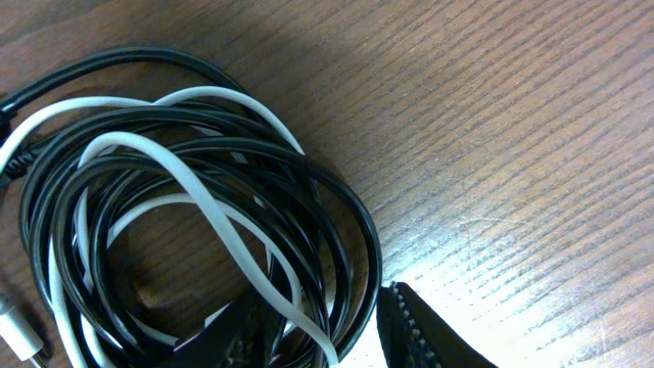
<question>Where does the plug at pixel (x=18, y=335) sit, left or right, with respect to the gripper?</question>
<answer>left</answer>
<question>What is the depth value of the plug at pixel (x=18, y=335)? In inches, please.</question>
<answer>4.4 in</answer>
